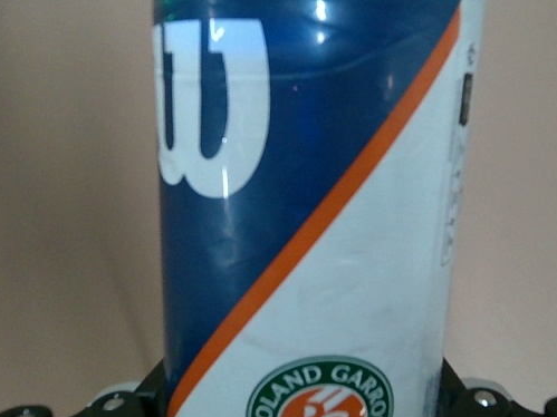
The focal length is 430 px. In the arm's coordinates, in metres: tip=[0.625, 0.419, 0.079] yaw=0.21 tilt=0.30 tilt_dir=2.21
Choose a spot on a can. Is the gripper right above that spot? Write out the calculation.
Can: at (316, 42)
Spot straight below the gripper: (306, 346)
Gap right in the picture ~ 0.020 m
Gap up in the picture ~ 0.071 m
Picture right, in the arm's axes = (cos(yaw), sin(yaw)) = (cos(0.21), sin(0.21)) = (0.978, 0.208)
Picture up, in the arm's axes = (-sin(yaw), cos(yaw)) = (-0.208, 0.978)
Move = gap right * picture right + gap up * picture up = 0.020 * (0.978, 0.208) + 0.071 * (-0.208, 0.978) = (0.005, 0.074) m
Goal = tip + move = (0.625, 0.419) + (0.005, 0.074) = (0.630, 0.493) m
Distance to move = sqrt(0.005**2 + 0.074**2) = 0.074 m
Lined up (within 0.02 m)? 0.074 >= 0.02, so no
